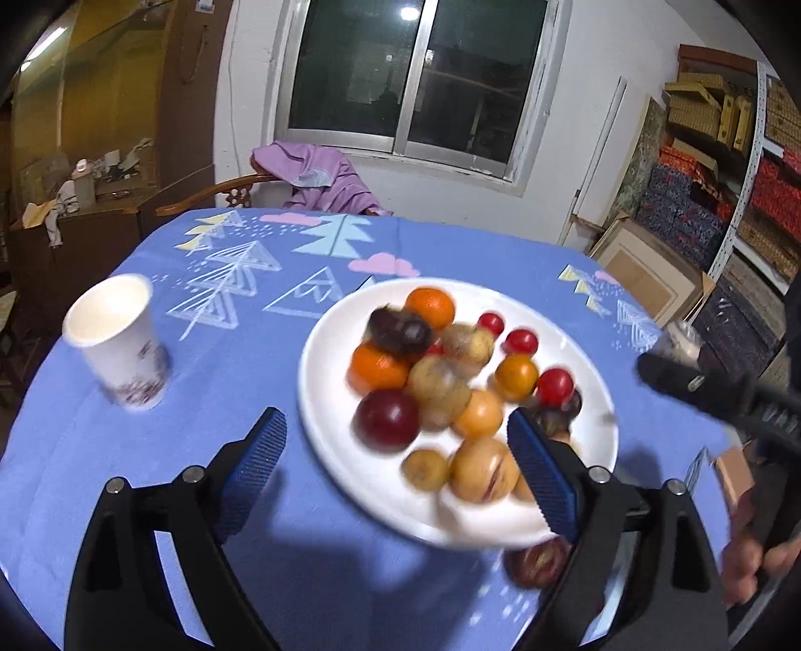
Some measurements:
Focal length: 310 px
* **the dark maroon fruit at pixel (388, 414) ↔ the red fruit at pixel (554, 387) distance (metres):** 0.126
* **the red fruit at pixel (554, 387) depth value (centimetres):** 20.4
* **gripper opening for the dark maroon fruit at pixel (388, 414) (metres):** 0.040
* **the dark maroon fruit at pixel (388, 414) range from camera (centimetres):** 17.3
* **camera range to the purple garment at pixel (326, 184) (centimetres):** 88.2
